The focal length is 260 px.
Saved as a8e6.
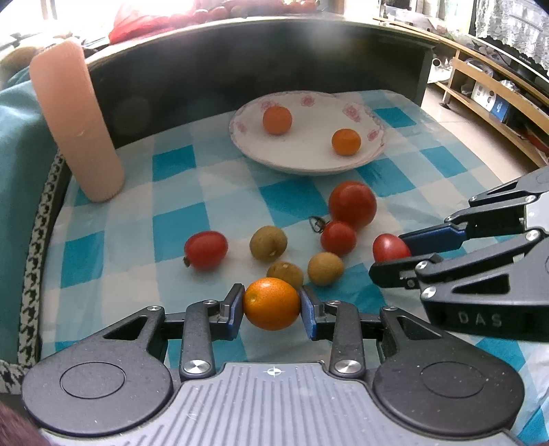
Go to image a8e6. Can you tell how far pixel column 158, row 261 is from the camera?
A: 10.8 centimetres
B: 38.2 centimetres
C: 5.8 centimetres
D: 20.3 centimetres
D
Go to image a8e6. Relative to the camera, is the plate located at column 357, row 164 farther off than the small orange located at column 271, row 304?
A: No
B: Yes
B
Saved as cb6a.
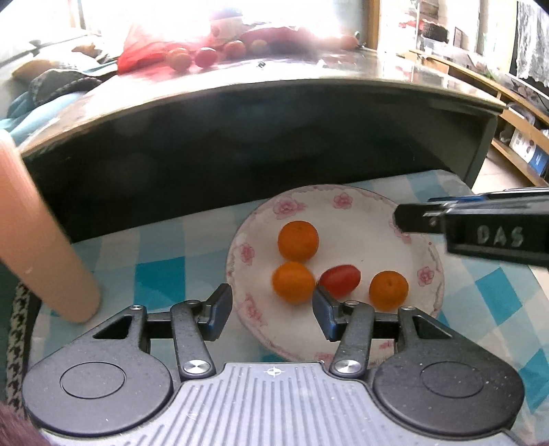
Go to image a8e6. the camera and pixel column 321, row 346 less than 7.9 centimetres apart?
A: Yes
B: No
B
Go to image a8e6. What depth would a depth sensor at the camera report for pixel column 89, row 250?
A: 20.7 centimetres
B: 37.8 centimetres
A
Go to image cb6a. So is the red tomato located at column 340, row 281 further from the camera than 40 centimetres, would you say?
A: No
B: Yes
A
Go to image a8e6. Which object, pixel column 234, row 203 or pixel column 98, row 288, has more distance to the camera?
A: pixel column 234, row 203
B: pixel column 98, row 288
A
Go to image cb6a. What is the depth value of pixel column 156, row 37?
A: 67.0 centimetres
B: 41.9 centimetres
B
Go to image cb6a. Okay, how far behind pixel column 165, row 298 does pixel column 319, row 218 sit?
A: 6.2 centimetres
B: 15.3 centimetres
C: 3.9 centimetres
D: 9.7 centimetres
C
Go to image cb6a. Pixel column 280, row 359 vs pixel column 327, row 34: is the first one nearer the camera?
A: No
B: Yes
B
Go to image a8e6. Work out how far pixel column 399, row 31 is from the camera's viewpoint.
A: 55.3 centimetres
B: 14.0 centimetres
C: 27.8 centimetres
C
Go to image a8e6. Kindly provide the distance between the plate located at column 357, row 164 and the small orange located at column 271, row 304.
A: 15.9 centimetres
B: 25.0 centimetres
A
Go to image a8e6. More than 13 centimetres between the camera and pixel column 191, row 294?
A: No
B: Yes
B
